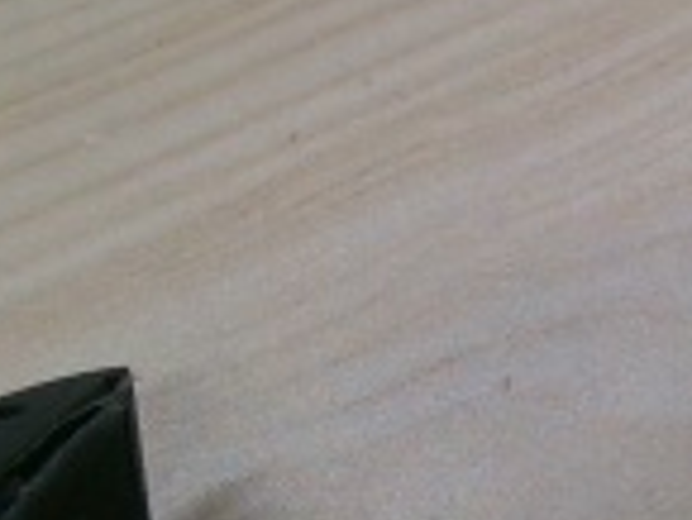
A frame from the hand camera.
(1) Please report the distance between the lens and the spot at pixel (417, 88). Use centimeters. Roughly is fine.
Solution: about 13 centimetres
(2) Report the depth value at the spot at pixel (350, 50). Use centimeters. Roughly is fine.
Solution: about 13 centimetres
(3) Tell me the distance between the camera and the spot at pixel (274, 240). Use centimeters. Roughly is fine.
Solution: about 12 centimetres
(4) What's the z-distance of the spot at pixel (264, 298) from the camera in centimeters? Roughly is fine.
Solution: about 12 centimetres
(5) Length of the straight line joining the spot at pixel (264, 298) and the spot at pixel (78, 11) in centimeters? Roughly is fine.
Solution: about 5 centimetres
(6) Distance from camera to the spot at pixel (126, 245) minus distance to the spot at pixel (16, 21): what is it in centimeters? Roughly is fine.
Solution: about -2 centimetres
